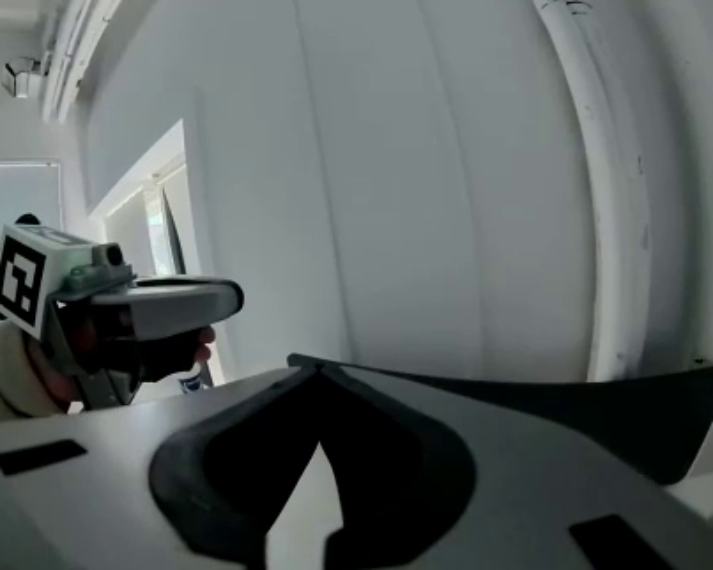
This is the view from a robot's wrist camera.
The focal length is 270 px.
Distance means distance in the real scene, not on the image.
The direct distance between pixel column 324, row 468 and pixel column 140, row 264 works out to 180 cm.
In this image, the depth of pixel column 402, row 314 is roughly 57 cm.
Along the camera's viewing axis, pixel column 84, row 232 is 173 cm out.
Measured from the camera, pixel column 71, row 181 is 155 cm away.
